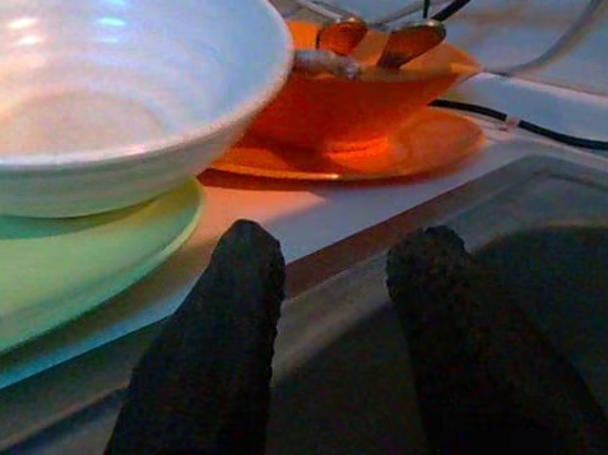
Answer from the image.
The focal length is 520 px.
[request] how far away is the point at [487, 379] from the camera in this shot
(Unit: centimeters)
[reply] 6.5
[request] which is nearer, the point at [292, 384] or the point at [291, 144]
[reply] point at [292, 384]
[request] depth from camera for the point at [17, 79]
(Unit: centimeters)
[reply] 20.9
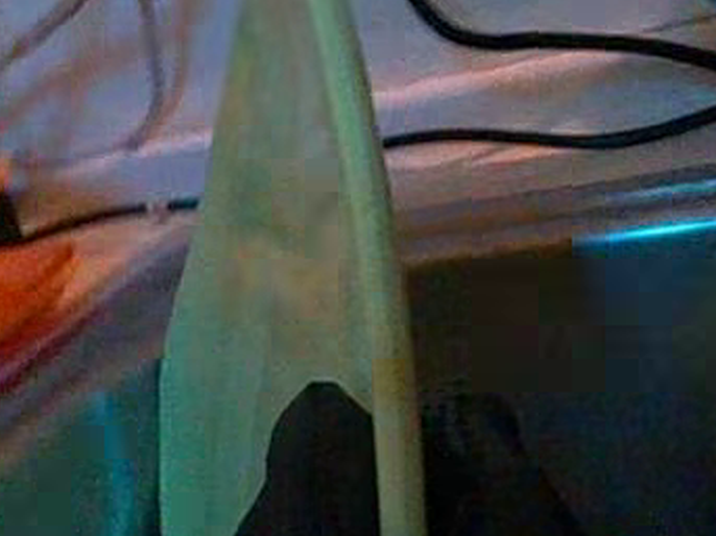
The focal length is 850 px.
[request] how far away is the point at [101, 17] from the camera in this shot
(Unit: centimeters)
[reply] 41.1
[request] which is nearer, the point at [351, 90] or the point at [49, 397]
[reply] point at [351, 90]
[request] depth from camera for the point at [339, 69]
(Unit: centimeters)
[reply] 8.4
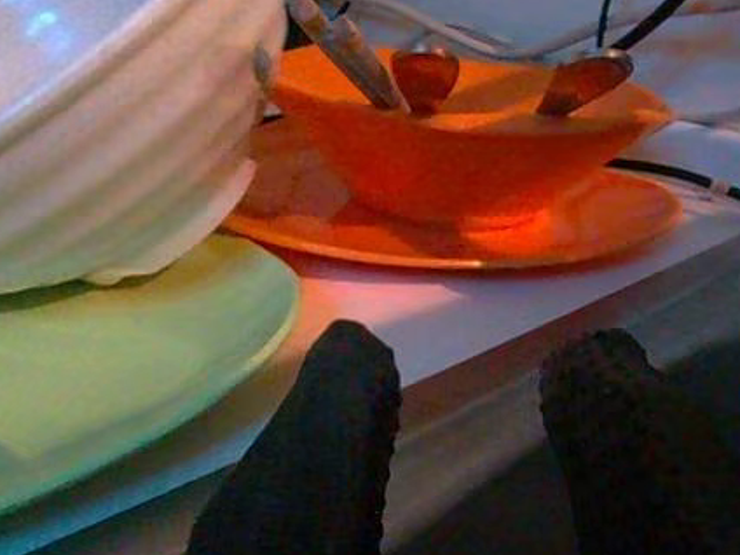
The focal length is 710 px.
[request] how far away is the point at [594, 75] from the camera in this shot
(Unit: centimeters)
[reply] 21.2
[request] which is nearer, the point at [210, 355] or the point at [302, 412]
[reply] point at [302, 412]
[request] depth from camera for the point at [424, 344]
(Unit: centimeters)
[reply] 20.9
